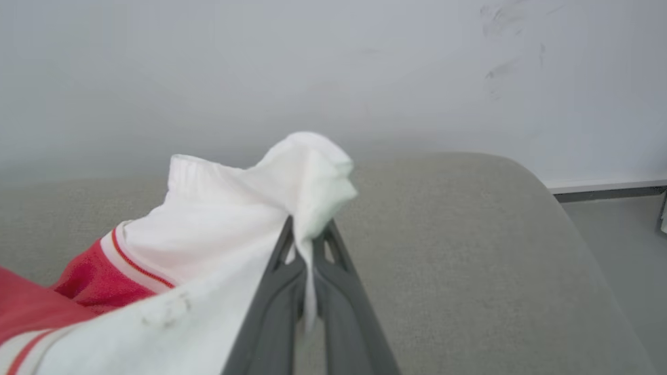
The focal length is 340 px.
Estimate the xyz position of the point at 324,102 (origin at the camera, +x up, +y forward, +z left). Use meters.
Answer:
(0.142, 0.558, 0.017)

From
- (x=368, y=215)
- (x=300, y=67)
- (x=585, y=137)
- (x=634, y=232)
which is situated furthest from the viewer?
(x=634, y=232)

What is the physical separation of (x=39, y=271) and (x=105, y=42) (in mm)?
320

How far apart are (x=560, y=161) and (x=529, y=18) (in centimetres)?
36.2

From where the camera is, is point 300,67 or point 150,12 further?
point 300,67

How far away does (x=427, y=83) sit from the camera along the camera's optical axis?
1.816 feet

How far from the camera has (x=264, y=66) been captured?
49.8 centimetres

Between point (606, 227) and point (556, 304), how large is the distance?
643mm

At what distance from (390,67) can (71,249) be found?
1.620ft

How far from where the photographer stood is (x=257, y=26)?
455mm

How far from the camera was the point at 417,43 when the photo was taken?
0.501 metres

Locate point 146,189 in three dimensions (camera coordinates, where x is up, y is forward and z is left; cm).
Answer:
(-0.2, 40.9, 24.2)

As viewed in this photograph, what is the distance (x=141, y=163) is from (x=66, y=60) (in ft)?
0.696

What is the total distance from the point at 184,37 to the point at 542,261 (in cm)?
52.3

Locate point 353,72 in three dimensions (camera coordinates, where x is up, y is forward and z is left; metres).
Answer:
(0.178, 0.525, -0.029)

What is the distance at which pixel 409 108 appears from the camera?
0.586 meters

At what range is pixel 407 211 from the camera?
38.7 cm

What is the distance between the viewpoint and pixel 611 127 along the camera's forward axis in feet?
2.212

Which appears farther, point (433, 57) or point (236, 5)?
point (433, 57)

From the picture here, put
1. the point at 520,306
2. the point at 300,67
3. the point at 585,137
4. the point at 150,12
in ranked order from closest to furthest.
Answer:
the point at 520,306 < the point at 150,12 < the point at 300,67 < the point at 585,137

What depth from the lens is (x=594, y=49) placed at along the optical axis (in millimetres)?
542

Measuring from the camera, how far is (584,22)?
50.8cm

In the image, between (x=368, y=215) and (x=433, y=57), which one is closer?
(x=368, y=215)
